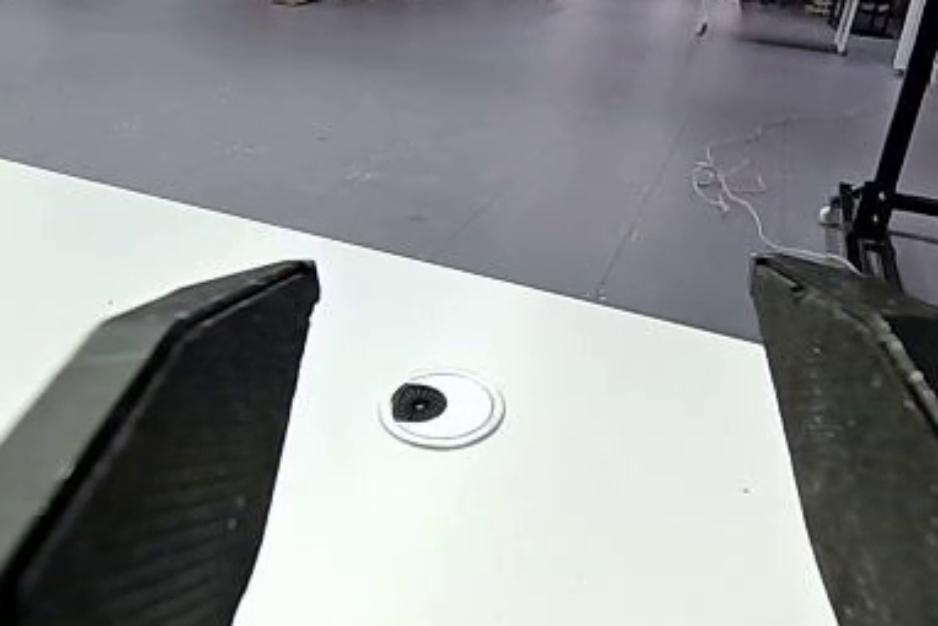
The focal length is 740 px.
**Question:** How much distance separates the camera from the round grommet?
**Answer:** About 359 millimeters.

**Question:** How wide does the hand have to open to take the round grommet?
**Answer:** About 59 millimeters.

